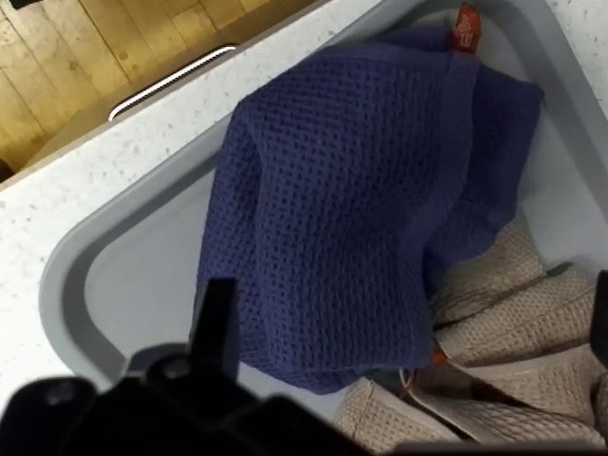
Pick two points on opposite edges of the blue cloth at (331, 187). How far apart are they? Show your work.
True size ≈ 13.3 cm
Opposite edges: (228, 128), (457, 260)
Apparent size = √((457 − 228)² + (260 − 128)²) = 264 px
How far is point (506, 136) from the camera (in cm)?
33.3
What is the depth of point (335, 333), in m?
0.301
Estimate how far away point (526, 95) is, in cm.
33.8
